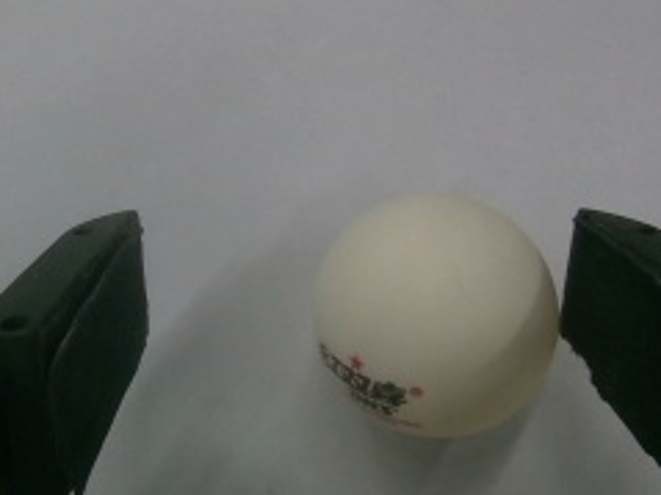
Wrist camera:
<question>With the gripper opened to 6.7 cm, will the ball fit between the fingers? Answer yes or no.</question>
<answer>Yes</answer>
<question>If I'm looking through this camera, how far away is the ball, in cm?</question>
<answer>That's 8.4 cm.</answer>
